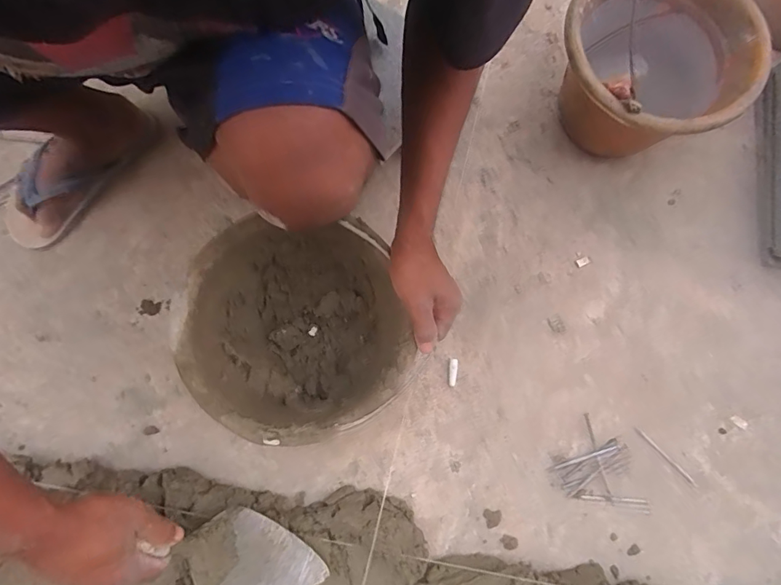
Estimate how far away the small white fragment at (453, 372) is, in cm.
63.7
